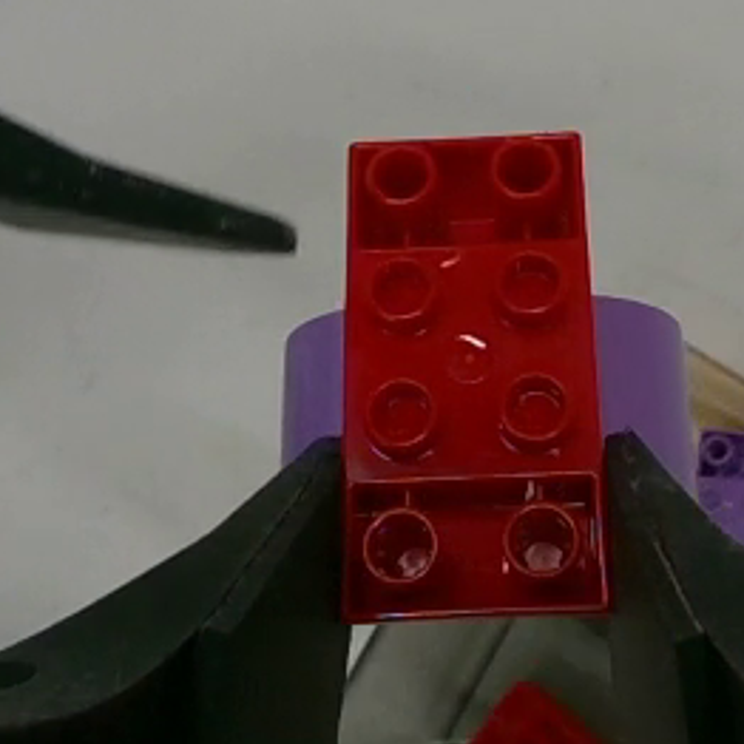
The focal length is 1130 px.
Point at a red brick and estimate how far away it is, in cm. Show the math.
Location: (467, 353)
Edge pixels: (460, 139), (477, 613)
Size in the image = √((477 - 460)² + (613 - 139)²) = 474 px
Actual size ≈ 5.9 cm
Distance from the camera = focal length × actual size / size in the image = 1130 × 5.9 / 474 = 14.1 cm
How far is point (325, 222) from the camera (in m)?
0.478
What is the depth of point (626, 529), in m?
0.112
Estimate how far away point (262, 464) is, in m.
0.449
